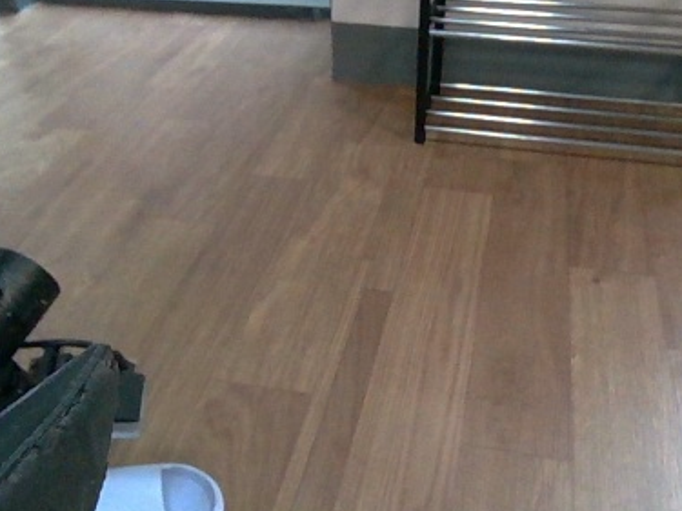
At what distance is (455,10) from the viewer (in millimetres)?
1320

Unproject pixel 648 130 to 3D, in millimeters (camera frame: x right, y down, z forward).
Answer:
(547, -224, 1261)

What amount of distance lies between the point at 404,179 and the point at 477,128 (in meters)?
0.23

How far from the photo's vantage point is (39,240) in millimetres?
1013

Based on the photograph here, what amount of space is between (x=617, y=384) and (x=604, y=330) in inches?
3.30

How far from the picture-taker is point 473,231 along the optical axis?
3.304 ft

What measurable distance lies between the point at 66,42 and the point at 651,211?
1340mm

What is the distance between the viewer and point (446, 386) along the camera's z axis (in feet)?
2.56

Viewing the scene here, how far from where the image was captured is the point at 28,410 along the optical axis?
0.276ft

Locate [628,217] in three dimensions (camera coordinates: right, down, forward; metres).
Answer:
(0.414, -0.055, 1.029)

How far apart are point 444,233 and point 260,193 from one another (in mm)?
291

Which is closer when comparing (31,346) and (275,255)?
(31,346)

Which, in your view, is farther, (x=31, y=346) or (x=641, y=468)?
(x=641, y=468)

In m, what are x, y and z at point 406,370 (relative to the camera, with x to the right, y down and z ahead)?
(0.072, 0.124, 0.801)

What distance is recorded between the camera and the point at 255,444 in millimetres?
728

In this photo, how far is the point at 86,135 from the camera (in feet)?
4.18

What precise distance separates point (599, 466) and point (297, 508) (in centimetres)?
28.8

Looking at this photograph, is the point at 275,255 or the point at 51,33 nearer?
the point at 275,255

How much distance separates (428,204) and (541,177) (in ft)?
0.66

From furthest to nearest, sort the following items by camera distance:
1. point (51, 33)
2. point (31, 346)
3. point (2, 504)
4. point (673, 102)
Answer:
point (51, 33) → point (673, 102) → point (31, 346) → point (2, 504)

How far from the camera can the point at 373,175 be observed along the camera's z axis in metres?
1.14

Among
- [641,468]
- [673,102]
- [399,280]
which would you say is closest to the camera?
[641,468]

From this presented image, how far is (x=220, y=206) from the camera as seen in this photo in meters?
1.08
